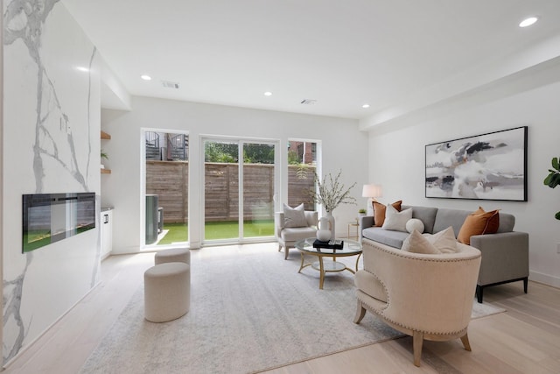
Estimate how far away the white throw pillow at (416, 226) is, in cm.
387.6
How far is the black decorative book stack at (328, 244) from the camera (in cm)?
318.8
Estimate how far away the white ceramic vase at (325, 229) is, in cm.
333.4
